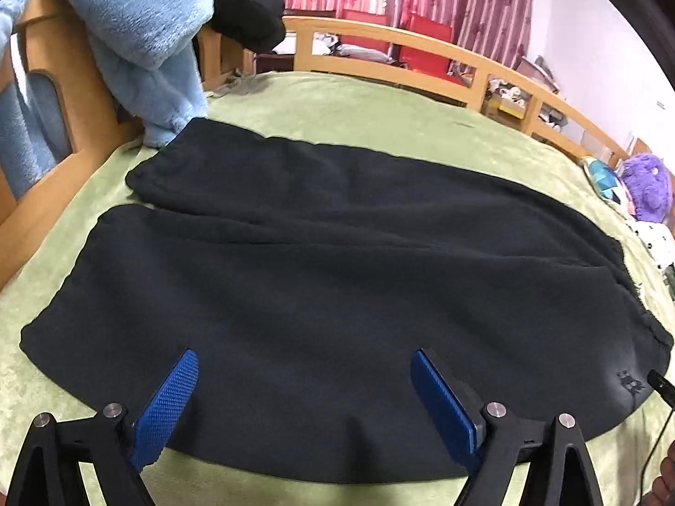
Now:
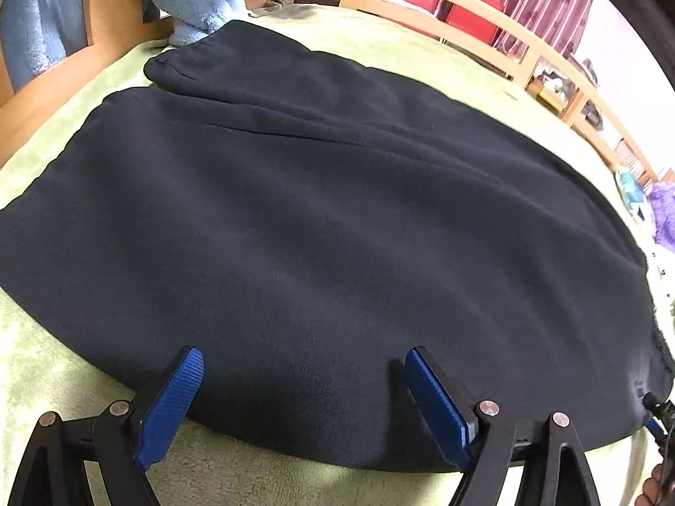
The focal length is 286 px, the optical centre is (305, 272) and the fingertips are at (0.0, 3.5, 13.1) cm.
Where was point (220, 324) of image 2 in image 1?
[213, 391]
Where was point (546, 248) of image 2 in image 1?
[482, 288]
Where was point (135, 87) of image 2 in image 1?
[121, 204]
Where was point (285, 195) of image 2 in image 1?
[249, 291]
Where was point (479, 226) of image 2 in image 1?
[409, 287]
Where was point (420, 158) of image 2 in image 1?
[348, 244]
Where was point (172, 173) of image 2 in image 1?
[163, 284]
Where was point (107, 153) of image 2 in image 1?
[110, 269]
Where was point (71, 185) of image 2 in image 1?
[87, 296]
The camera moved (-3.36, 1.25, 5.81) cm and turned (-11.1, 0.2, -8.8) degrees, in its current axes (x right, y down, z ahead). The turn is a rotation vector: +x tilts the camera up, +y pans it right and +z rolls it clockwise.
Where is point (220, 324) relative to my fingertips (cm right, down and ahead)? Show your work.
Match in image 1: (213, 391)
Lens distortion: too large to triangulate
Depth: about 12.1 cm
Right of the camera = (x - centre x) * depth / focal length = (220 - 305) * 12.1 / 286 = -3.6 cm
Down from the camera = (y - centre y) * depth / focal length = (324 - 272) * 12.1 / 286 = 2.2 cm
Offset = (right, down, depth) - fingertips = (-3.6, 2.2, 12.1) - (0.0, 3.5, 13.1) = (-3.6, -1.3, -1.0) cm
If I closed now, would that point be between the fingertips? maybe
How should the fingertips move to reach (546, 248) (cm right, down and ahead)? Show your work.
Match in image 1: (482, 288)
Lens distortion: too large to triangulate
Depth: about 16.5 cm
Right of the camera: about 19.2 cm
Down from the camera: about -1.9 cm
Offset = (right, down, depth) - fingertips = (19.2, -1.9, 16.5) - (0.0, 3.5, 13.1) = (19.2, -5.4, 3.4) cm
If I closed now, would that point be between the fingertips? no
